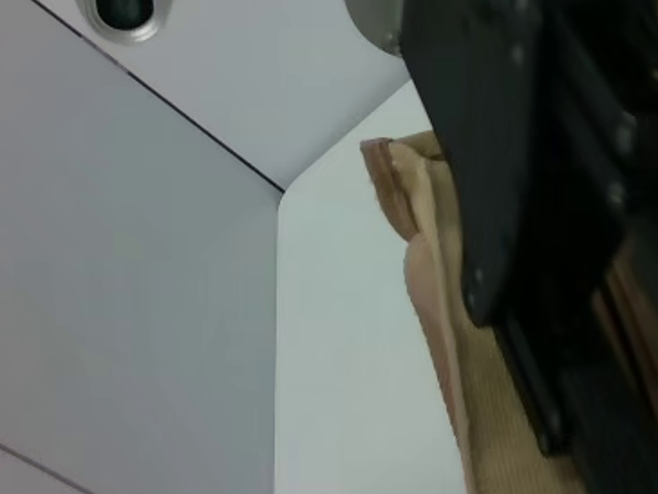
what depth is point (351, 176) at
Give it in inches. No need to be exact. The depth is 34in.
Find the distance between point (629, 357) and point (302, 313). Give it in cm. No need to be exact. About 55cm apart.
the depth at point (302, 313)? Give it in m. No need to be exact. Its depth is about 0.79m.
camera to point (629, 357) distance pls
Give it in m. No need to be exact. 0.25m or so.
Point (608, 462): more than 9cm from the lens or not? yep
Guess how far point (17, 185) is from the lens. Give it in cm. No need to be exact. Roughly 69cm from the viewpoint.
